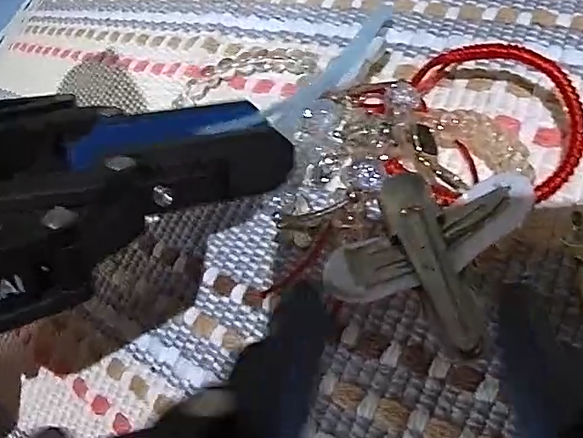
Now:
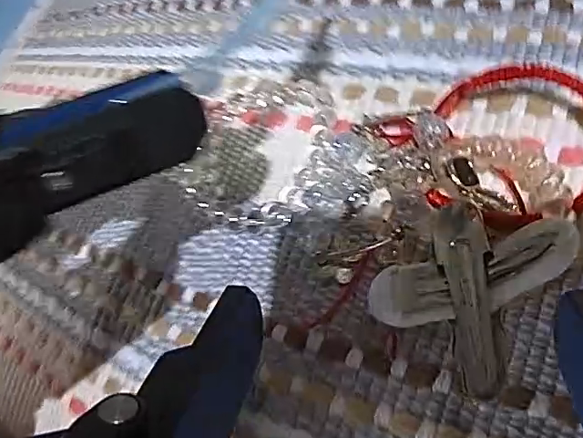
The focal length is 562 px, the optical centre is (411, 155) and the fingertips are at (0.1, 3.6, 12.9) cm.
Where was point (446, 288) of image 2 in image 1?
[404, 259]
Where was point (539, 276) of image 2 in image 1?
[473, 247]
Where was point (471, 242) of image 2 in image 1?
[424, 211]
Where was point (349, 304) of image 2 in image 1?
[309, 269]
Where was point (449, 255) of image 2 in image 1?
[402, 224]
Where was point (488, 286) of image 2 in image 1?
[447, 259]
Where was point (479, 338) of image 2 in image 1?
[440, 315]
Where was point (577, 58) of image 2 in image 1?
[565, 41]
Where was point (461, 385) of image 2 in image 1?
[410, 359]
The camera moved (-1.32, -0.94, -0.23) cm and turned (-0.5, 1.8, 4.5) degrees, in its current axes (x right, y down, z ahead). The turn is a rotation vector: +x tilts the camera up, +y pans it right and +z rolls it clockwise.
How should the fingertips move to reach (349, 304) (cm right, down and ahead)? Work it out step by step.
Match in image 1: (309, 269)
Lens distortion: small
Corrected for the turn = (309, 269) rotated by (0.5, -1.8, -4.5) degrees = (300, 273)
Parallax in x = 300 - 349 = -49 px
Pixels from centre = 300 - 411 = -111 px
Depth = (focal length * move right - pixels from centre * move ahead) / parallax = (562 * (-1.32) - (-111) * (-0.23)) / (-49) = (-741.84 - 25.53) / (-49) = -767.37 / (-49) = 15.7 cm
Right of the camera: about -1.8 cm
Down from the camera: about 4.3 cm
From the fingertips = (right, down, depth) - fingertips = (-1.8, 4.3, 15.7) - (0.1, 3.6, 12.9) = (-1.9, 0.7, 2.8) cm
Would the fingertips close on that exact spot? no
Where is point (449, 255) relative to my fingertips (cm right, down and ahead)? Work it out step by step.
Match in image 1: (402, 224)
Lens distortion: small
Corrected for the turn = (402, 224) rotated by (0.5, -1.8, -4.5) degrees = (390, 220)
Parallax in x = 390 - 449 = -59 px
Pixels from centre = 390 - 411 = -21 px
Depth = (focal length * move right - pixels from centre * move ahead) / parallax = (562 * (-1.32) - (-21) * (-0.23)) / (-59) = (-741.84 - 4.83) / (-59) = -746.67 / (-59) = 12.7 cm
Right of the camera = (x - centre x) * depth / focal length = (449 - 411) * 12.7 / 562 = 0.9 cm
Down from the camera = (y - centre y) * depth / focal length = (255 - 155) * 12.7 / 562 = 2.3 cm
From the fingertips = (right, down, depth) - fingertips = (0.9, 2.3, 12.7) - (0.1, 3.6, 12.9) = (0.8, -1.3, -0.2) cm
Would the fingertips close on that exact spot? maybe
